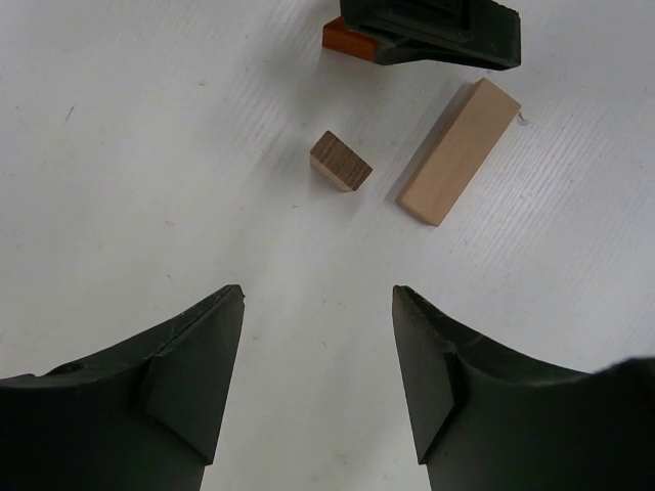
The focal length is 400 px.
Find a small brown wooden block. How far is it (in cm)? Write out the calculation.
Position in the image: (333, 158)
Edge pixels: (316, 144), (361, 183)
Size in the image = √((361 − 316)² + (183 − 144)²) = 60 px
Physical size ≈ 2.9 cm
Distance from the camera = focal length × physical size / size in the image = 400 × 2.9 / 60 = 19.3 cm
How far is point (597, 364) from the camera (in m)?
0.279
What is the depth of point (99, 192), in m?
0.247
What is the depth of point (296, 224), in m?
0.256
